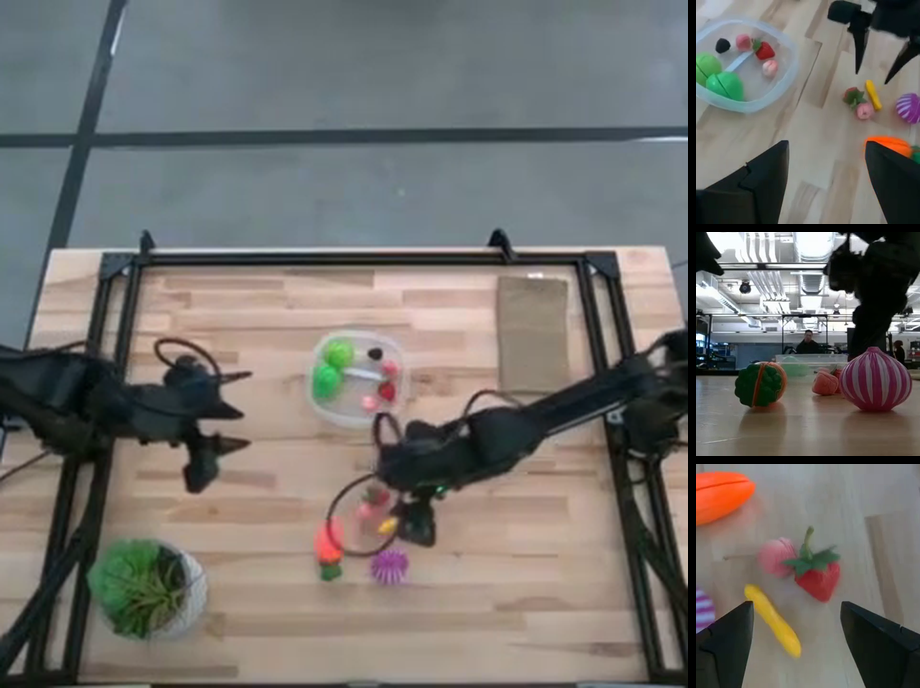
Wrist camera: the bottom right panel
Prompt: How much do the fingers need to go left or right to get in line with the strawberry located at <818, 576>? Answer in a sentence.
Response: My estimate is 0.5 inches to the right.

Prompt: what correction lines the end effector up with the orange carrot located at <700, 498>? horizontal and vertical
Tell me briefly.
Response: Roughly 2.9 inches to the left and 2.3 inches up.

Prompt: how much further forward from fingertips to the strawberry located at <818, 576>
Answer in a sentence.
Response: The strawberry located at <818, 576> is 1.2 inches ahead.

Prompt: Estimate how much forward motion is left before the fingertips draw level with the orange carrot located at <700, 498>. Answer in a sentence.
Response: I'd say 2.7 inches.

